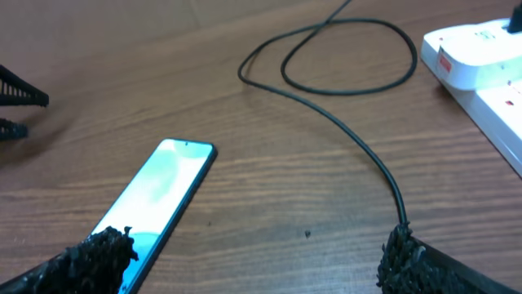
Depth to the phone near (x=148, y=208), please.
9.5 inches

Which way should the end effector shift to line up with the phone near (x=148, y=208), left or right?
left

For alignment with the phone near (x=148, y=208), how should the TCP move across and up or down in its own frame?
left 4.0 inches, then down 3.2 inches

